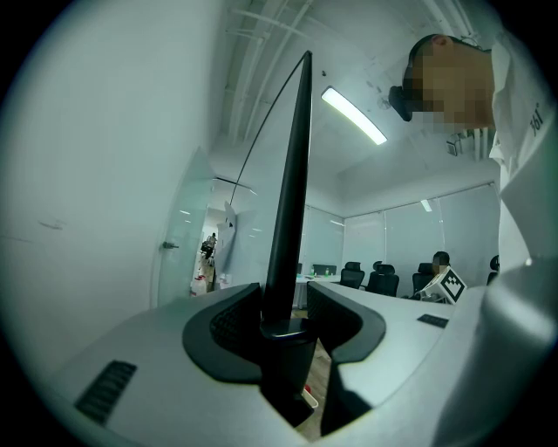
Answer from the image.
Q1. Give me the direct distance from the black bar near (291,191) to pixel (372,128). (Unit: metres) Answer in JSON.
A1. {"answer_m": 2.08}

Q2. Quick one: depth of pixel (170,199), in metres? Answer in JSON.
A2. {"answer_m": 1.15}

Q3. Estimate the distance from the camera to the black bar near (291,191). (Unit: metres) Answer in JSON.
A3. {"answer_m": 0.11}

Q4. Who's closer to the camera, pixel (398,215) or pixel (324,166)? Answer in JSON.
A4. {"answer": "pixel (398,215)"}

